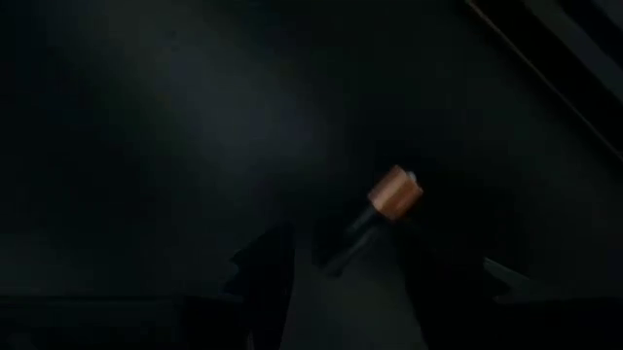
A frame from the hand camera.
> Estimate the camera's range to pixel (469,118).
11.8 centimetres
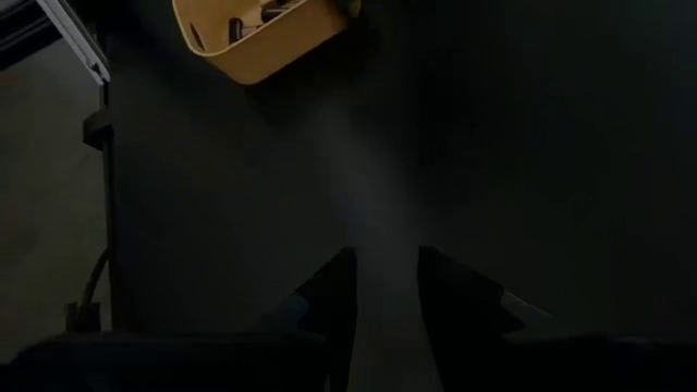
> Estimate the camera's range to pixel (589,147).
23.7 centimetres
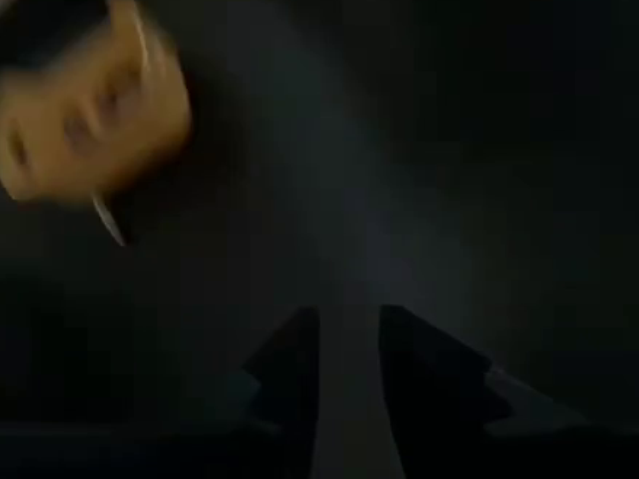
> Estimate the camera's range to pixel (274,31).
35.9 centimetres
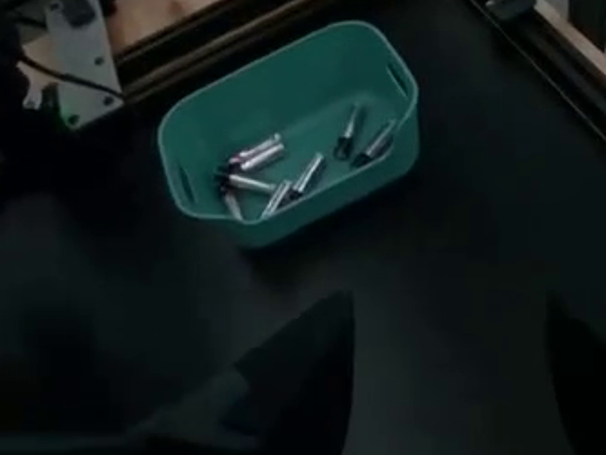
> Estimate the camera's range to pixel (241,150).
42.2 centimetres
